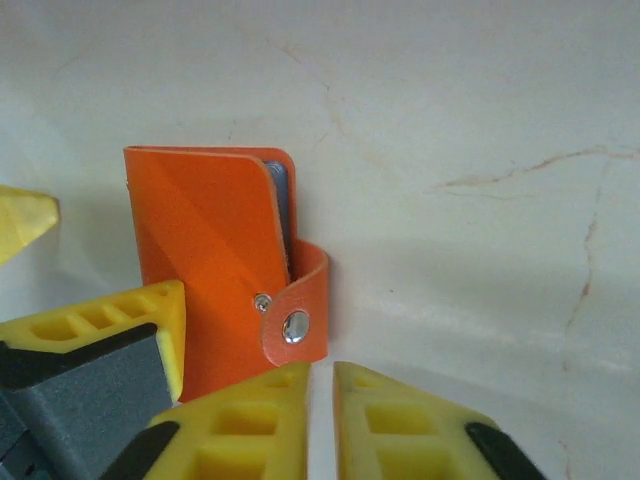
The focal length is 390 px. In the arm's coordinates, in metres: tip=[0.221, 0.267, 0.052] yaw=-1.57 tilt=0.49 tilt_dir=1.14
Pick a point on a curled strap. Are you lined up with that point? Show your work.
Curled strap: at (311, 284)
Spot straight below the gripper: (377, 313)
Offset right in the picture ~ -0.016 m
Offset up in the picture ~ 0.014 m
Picture right, in the arm's axes = (cos(yaw), sin(yaw)) = (cos(-1.57), sin(-1.57)) = (0.001, -1.000)
Picture up, in the arm's axes = (-sin(yaw), cos(yaw)) = (1.000, 0.001)
Move = offset right * picture right + offset up * picture up = -0.016 * (0.001, -1.000) + 0.014 * (1.000, 0.001) = (0.014, 0.016) m
Target = tip + move = (0.221, 0.267) + (0.014, 0.016) = (0.235, 0.283) m
Distance to move = sqrt(0.014**2 + 0.016**2) = 0.021 m
Lined up (within 0.02 m)? 0.021 >= 0.02, so no
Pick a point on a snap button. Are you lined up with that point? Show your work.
Snap button: at (295, 327)
Spot straight below the gripper: (377, 313)
Offset right in the picture ~ -0.019 m
Offset up in the picture ~ 0.001 m
Picture right, in the arm's axes = (cos(yaw), sin(yaw)) = (cos(-1.57), sin(-1.57)) = (0.001, -1.000)
Picture up, in the arm's axes = (-sin(yaw), cos(yaw)) = (1.000, 0.001)
Move = offset right * picture right + offset up * picture up = -0.019 * (0.001, -1.000) + 0.001 * (1.000, 0.001) = (0.001, 0.019) m
Target = tip + move = (0.221, 0.267) + (0.001, 0.019) = (0.222, 0.286) m
Distance to move = sqrt(0.001**2 + 0.019**2) = 0.019 m
Lined up (within 0.02 m)? 0.019 < 0.02, so yes
